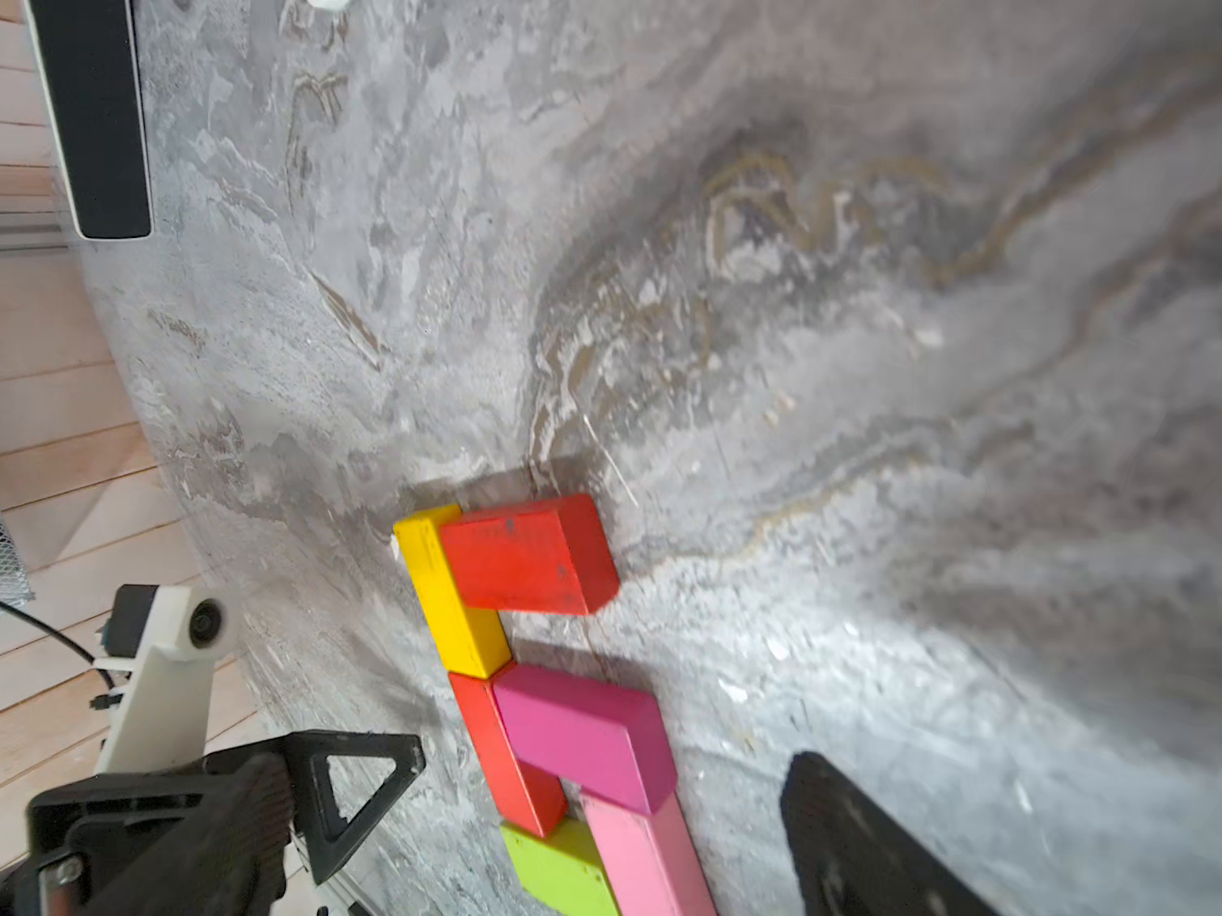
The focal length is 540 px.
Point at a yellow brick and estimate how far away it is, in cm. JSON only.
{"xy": [470, 638], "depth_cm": 19.8}
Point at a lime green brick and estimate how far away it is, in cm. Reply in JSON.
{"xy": [557, 864], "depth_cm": 20.7}
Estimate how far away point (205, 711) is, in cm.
25.2
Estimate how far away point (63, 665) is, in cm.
58.9
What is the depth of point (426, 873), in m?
0.37
